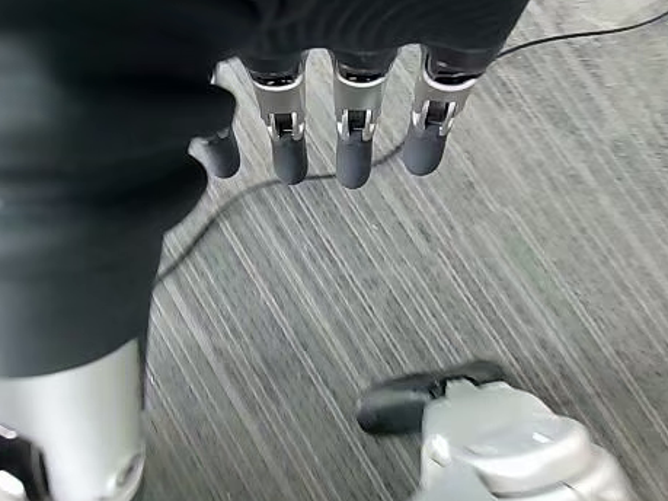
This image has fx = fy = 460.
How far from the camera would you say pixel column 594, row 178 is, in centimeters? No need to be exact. 60 cm
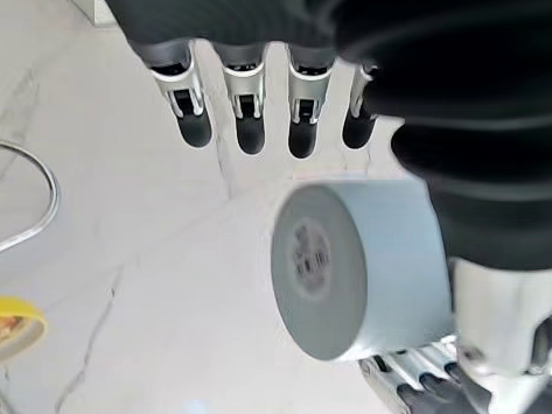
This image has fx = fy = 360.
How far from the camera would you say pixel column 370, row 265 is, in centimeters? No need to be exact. 15 cm
